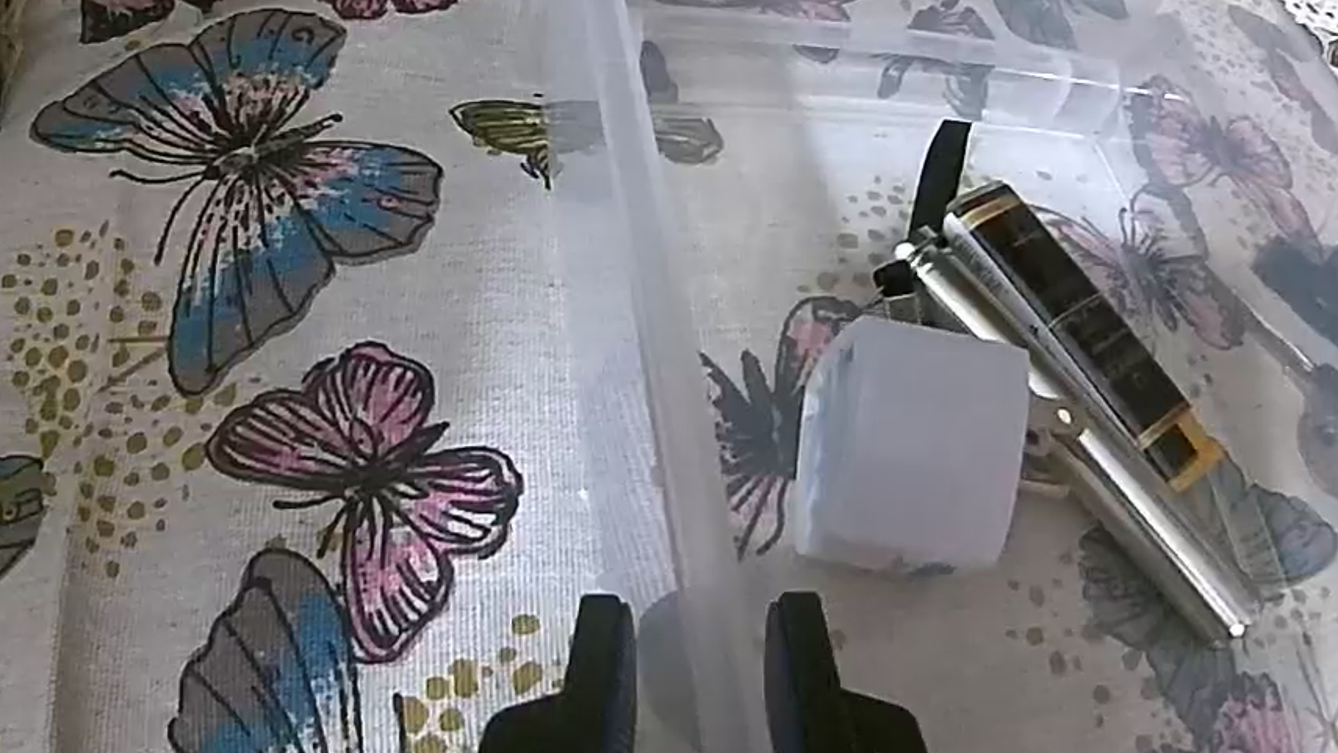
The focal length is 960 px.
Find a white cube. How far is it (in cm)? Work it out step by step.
Pixel: (916, 454)
Opposite edges: (892, 567), (928, 327)
Size in pixels = √((928 - 892)² + (567 - 327)²) = 243 px
True size ≈ 3.7 cm
Distance from the camera = focal length · true size / size in pixels = 960 · 3.7 / 243 = 14.6 cm
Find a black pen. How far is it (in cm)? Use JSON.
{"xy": [1080, 345], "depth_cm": 18.5}
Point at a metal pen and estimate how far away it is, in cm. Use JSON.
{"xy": [1158, 540], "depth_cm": 17.0}
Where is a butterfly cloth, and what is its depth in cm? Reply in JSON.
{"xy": [204, 345], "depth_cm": 16.0}
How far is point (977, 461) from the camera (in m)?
0.14
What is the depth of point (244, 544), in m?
0.14
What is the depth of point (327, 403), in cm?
16.0
